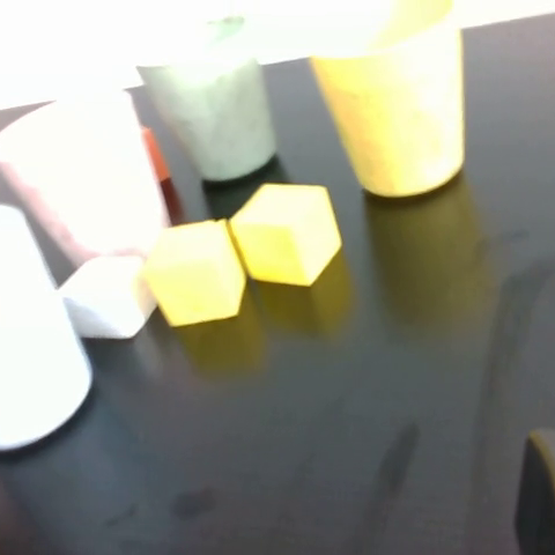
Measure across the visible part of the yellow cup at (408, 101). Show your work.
True size: about 9.8 cm
Endpoints: (377, 25), (442, 183)
Size in pixels = sqrt((442 - 377)^2 + (183 - 25)^2) = 171 px
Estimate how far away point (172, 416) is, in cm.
29.3
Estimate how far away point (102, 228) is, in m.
0.374
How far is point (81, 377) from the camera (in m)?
0.315
